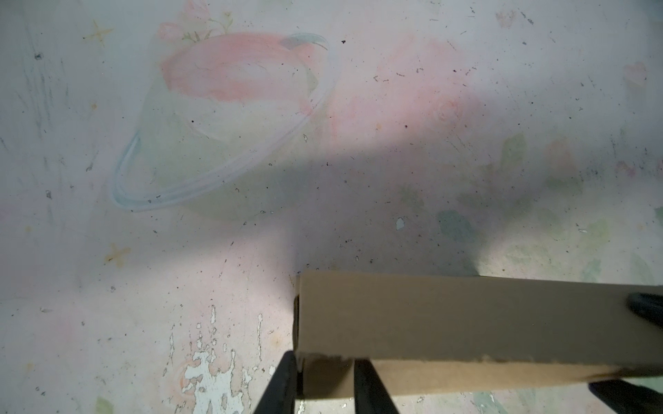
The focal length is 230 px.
Q1. Of the two, the spot at pixel x=270, y=398 and the spot at pixel x=323, y=136, which is closest to the camera?
A1. spot at pixel x=270, y=398

Q2. Give me the range from the camera to the spot at pixel x=138, y=82. Measure in cm. A rough figure will do.
A2. 25

Q3. is the spot at pixel x=332, y=145 further away than 60cm from cam
Answer yes or no.
A3. No

Q4. If I'm looking through this camera, how far away is the spot at pixel x=217, y=339 (cm)? A rough figure will do.
A4. 23

Q5. distance camera the spot at pixel x=177, y=79
Measure in cm. A rough figure will do.
A5. 25

Q6. How far does the spot at pixel x=184, y=327 lie from the point of view of this shot (cm)? A rough figure will do.
A6. 23

Q7. How far is the spot at pixel x=217, y=339 located from the spot at pixel x=332, y=145 (cm)? A rough figure will do.
A7. 22

